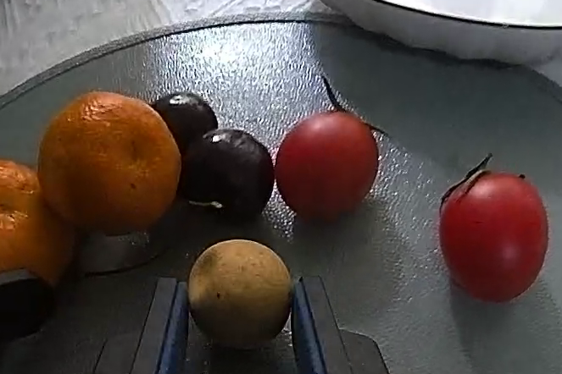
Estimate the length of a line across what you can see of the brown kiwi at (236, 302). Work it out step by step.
Actual span ~ 2.5 cm
Endpoints: (229, 347), (248, 241)
Span in the image = sqrt((248 - 229)**2 + (347 - 241)**2) = 108 px
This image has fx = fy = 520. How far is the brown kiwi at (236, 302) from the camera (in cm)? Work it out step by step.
Distance = focal length * actual span / span in the image = 520 * 2.5 / 108 = 12.0 cm
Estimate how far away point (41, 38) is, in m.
0.25
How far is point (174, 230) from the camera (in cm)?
15.7
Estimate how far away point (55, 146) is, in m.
0.13
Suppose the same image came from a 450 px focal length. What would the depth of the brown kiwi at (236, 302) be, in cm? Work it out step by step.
Distance = focal length * actual span / span in the image = 450 * 2.5 / 108 = 10.4 cm
